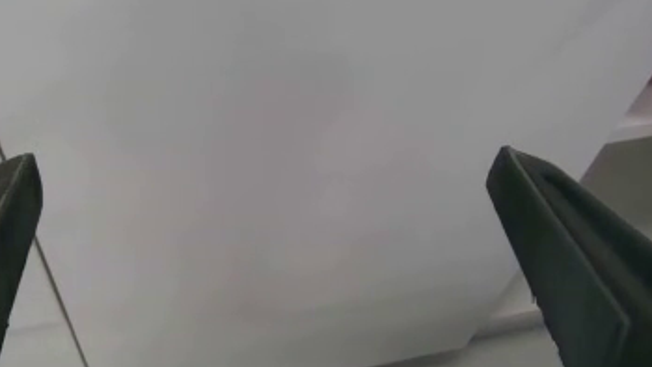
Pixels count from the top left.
Q1. What is the distance between the camera and the surface at x=101, y=177?
A) 32 centimetres B) 58 centimetres
A1. A

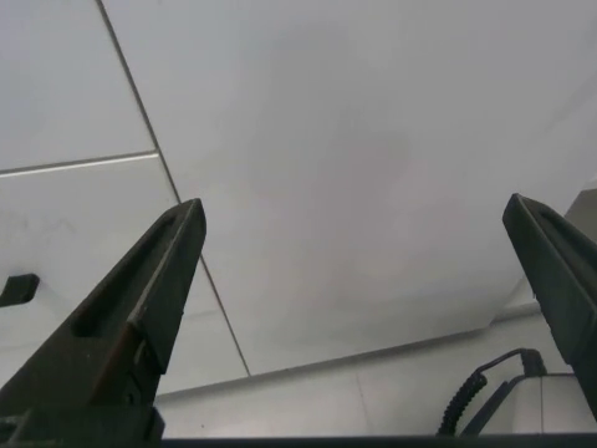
Q2. What is the distance between the camera and the surface at x=37, y=54?
A) 13 centimetres B) 22 centimetres
A2. B

